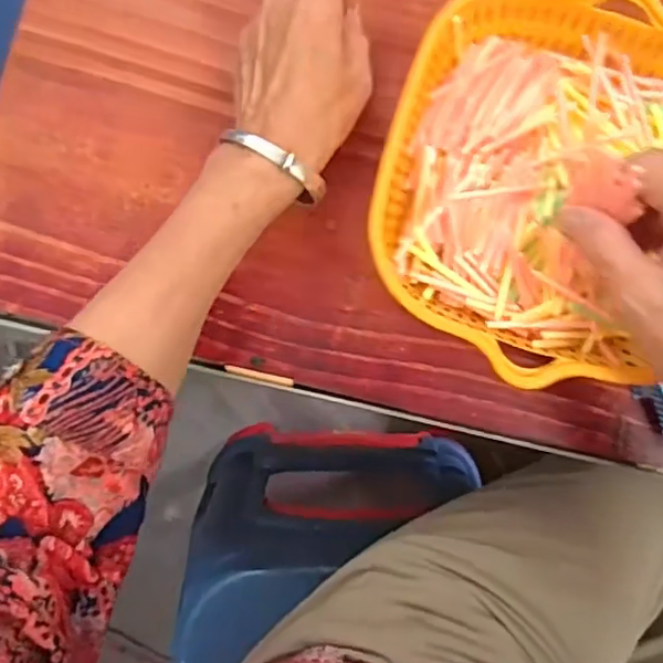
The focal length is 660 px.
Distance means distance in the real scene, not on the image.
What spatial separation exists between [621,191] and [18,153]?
0.34 m

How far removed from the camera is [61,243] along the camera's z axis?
0.41 m

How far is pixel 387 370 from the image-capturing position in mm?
405

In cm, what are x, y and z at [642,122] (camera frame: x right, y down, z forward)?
(17.3, -11.7, 35.0)

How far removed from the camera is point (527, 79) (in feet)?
1.20

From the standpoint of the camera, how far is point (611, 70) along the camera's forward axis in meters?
0.35

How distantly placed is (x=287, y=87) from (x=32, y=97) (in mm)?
176

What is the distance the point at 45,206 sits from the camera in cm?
41.0

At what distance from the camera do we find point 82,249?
1.345 ft

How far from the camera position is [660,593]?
47.2cm

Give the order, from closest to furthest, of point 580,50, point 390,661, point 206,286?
1. point 206,286
2. point 580,50
3. point 390,661

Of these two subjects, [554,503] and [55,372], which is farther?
[554,503]

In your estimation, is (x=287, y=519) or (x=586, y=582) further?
(x=287, y=519)

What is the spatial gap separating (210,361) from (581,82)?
0.27 m

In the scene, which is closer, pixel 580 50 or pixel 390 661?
pixel 580 50

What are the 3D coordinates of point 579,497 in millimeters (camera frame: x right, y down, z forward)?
(164, 108, 432)

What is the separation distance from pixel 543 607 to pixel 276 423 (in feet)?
2.00

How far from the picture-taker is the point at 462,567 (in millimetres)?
432

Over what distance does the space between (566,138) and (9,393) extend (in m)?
0.30

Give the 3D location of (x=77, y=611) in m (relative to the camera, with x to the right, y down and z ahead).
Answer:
(-0.109, 0.121, 0.306)

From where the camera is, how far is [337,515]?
70.3cm

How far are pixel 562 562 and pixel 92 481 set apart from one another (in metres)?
0.30

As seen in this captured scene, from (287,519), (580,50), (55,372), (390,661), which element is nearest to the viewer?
(55,372)
